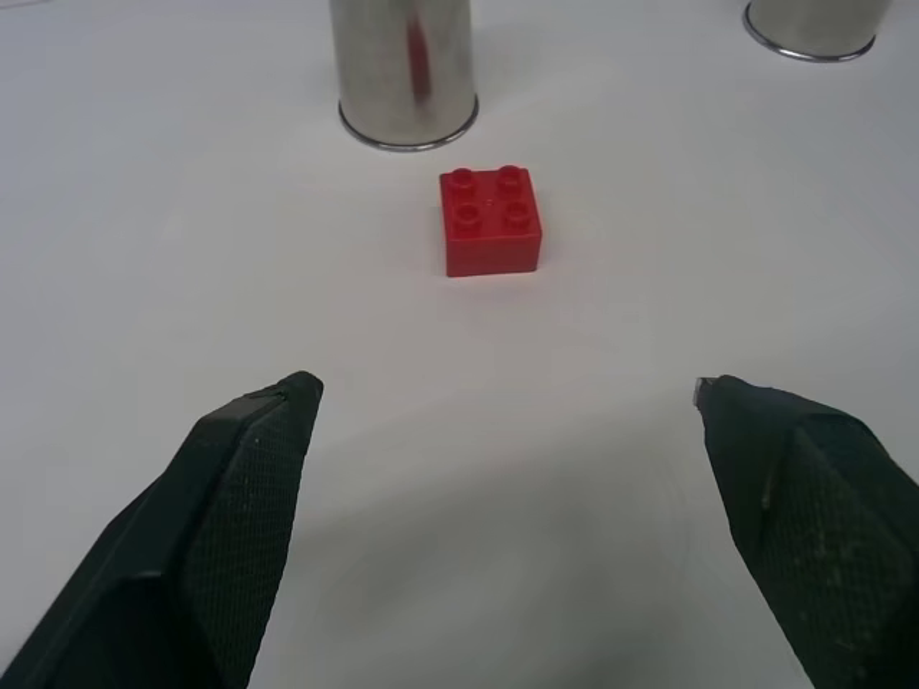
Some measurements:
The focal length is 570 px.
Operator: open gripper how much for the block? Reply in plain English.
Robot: The width of the block is 0.031 m.
